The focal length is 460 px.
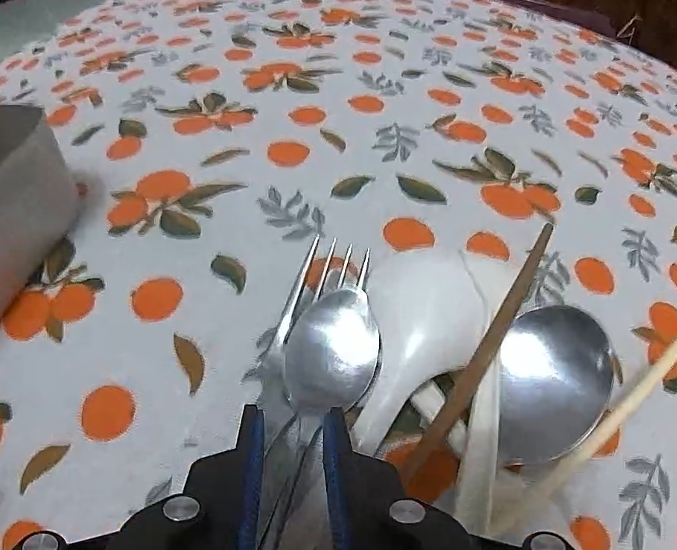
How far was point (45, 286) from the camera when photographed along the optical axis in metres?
0.169

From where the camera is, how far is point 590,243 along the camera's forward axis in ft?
0.646

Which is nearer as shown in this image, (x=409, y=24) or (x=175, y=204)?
(x=175, y=204)

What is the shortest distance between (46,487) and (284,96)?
244 millimetres

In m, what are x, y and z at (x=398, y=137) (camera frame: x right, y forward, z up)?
(0.033, 0.240, 0.075)

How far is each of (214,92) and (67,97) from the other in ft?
0.402

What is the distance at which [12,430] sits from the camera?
12.6cm

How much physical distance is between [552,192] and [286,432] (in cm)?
17.9

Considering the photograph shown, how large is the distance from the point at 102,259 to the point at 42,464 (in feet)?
0.300

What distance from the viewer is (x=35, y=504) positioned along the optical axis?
0.111 metres

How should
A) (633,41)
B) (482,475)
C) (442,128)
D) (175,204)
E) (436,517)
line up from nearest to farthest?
(436,517) < (482,475) < (175,204) < (442,128) < (633,41)

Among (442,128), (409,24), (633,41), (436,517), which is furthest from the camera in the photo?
(633,41)

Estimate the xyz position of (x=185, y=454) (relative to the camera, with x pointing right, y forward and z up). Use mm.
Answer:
(-47, 129, -55)

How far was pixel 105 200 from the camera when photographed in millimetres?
203

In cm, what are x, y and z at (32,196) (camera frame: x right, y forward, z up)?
(-12.7, 15.9, 3.6)

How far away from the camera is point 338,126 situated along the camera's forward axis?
0.807 ft

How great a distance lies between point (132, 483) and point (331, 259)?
0.111 metres

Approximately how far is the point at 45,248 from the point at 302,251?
116 millimetres

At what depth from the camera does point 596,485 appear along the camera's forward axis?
125mm

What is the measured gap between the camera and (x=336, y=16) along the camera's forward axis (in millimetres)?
371

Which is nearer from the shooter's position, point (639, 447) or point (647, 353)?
point (639, 447)

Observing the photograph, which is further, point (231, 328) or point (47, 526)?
point (231, 328)

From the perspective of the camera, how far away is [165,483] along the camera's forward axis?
0.400ft
